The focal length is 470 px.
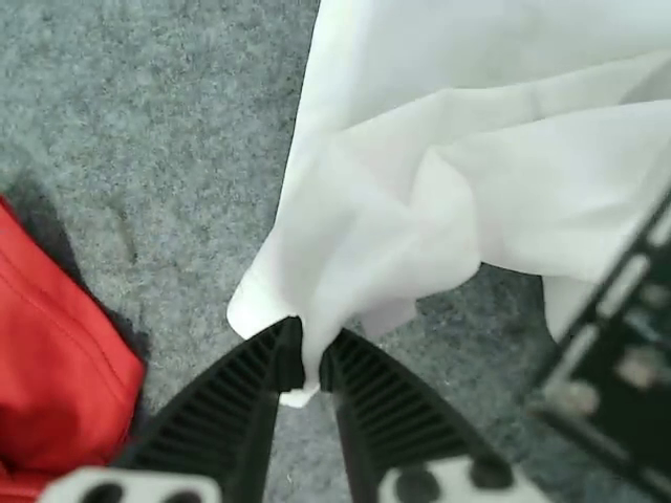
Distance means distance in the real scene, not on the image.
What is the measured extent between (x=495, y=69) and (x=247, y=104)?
93 mm

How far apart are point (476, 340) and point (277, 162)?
4.23 inches

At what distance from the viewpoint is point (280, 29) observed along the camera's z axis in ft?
0.600

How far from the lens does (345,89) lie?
0.173 meters

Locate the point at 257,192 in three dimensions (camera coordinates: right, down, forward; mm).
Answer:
(-31, -25, 191)

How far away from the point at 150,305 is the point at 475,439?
0.155 meters

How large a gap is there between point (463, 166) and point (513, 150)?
0.016 meters

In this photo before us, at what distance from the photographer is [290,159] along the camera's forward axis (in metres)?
0.188

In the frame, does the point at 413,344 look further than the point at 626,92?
Yes

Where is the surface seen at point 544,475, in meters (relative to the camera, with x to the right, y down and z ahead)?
(0.087, 0.092, 0.197)

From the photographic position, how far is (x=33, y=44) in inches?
7.51

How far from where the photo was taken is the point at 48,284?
188 millimetres

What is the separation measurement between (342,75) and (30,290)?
0.146 m

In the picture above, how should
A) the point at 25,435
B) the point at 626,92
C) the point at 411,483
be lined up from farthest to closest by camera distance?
1. the point at 25,435
2. the point at 626,92
3. the point at 411,483

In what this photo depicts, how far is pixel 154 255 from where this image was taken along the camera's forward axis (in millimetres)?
197

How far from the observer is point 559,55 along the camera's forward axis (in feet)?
0.543

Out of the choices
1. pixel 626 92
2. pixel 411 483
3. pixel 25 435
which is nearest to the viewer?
pixel 411 483

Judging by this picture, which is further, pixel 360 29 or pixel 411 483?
pixel 360 29

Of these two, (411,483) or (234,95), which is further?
(234,95)

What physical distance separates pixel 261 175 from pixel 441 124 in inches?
2.87

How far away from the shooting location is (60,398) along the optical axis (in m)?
0.189

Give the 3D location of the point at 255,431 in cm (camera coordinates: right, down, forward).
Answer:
(-1.5, 3.4, 9.2)

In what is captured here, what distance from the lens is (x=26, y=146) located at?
19.6 centimetres
